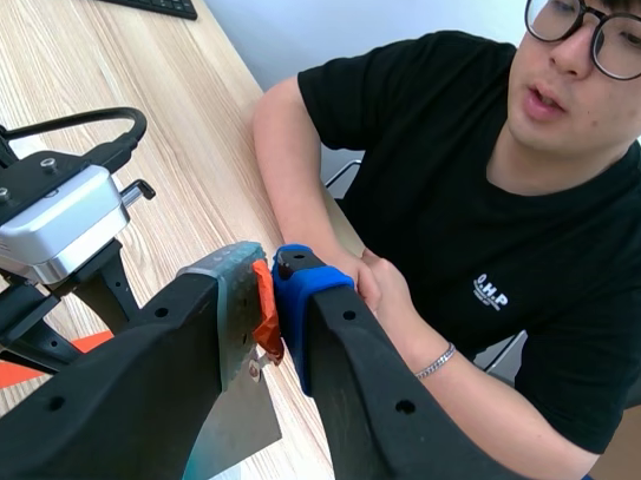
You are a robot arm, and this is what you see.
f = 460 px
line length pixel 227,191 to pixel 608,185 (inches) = 17.3
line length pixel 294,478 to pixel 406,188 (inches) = 15.0
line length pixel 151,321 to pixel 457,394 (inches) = 19.6
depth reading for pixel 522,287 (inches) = 22.4
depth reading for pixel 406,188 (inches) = 24.5
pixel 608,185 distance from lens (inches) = 20.2
